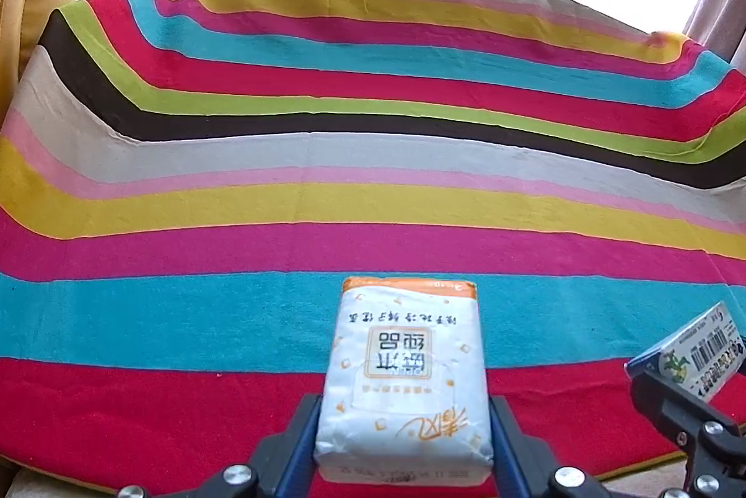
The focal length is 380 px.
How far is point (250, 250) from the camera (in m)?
0.217
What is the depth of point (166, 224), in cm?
22.3
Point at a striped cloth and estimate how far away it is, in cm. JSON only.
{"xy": [243, 138], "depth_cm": 29.6}
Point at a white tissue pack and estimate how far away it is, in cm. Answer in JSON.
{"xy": [404, 410], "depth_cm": 10.3}
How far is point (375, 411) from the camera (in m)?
0.102
